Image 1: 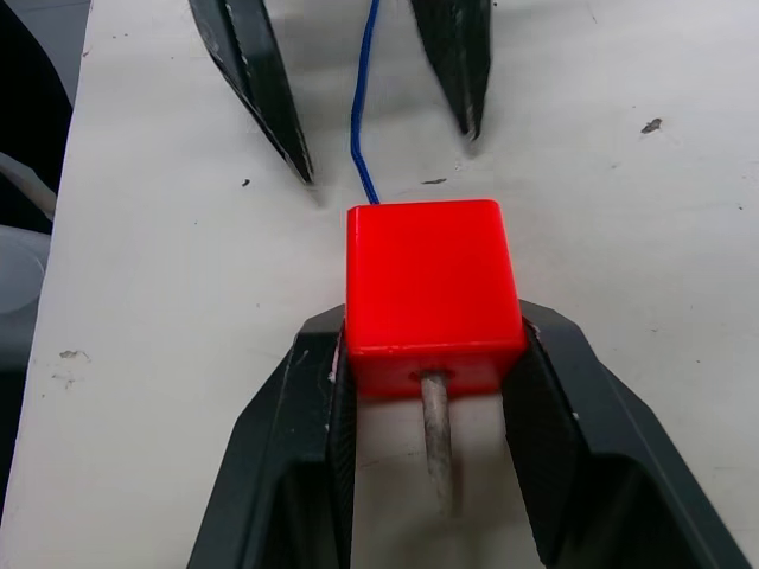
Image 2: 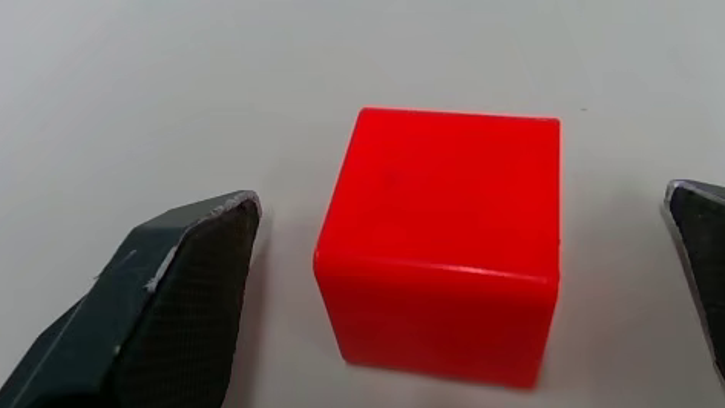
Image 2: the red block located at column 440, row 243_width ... 1.2in
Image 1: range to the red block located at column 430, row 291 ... 3.1in
